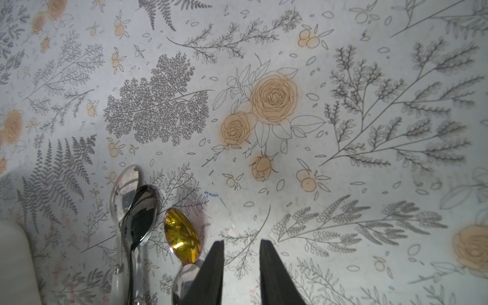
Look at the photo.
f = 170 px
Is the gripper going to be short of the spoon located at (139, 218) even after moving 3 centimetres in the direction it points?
Yes.
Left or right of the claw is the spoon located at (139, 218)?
Left.
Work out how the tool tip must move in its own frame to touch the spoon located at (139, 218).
9.5 centimetres to the left / 3.3 centimetres down / 5.2 centimetres forward.
